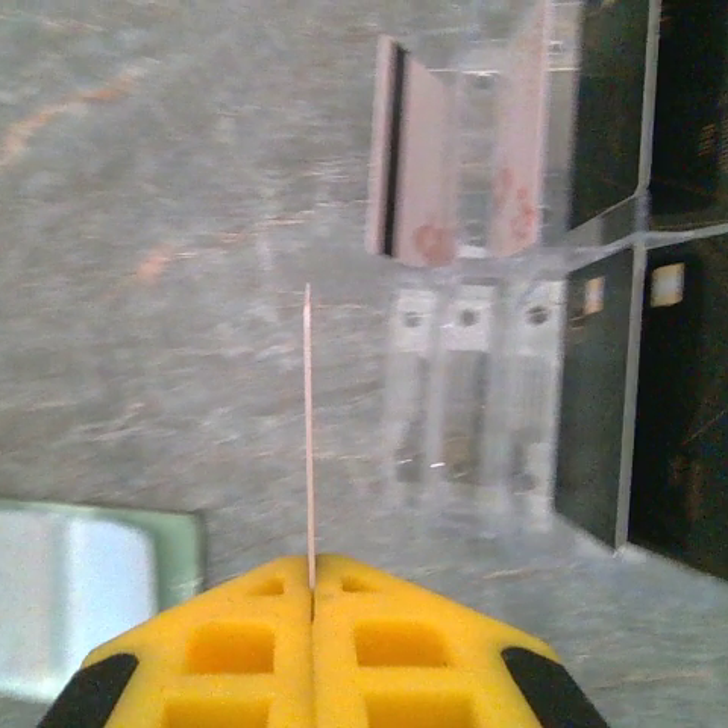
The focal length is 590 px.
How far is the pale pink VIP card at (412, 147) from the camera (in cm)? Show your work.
Physical span: about 8.3 cm
Endpoints: (411, 264), (414, 59)
Apparent span = sqrt((414 - 411)^2 + (264 - 59)^2) = 205 px
Depth = focal length * physical span / apparent span = 590 * 8.3 / 205 = 23.9 cm
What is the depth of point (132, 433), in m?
0.30
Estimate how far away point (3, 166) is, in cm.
32.8
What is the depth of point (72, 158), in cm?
31.8
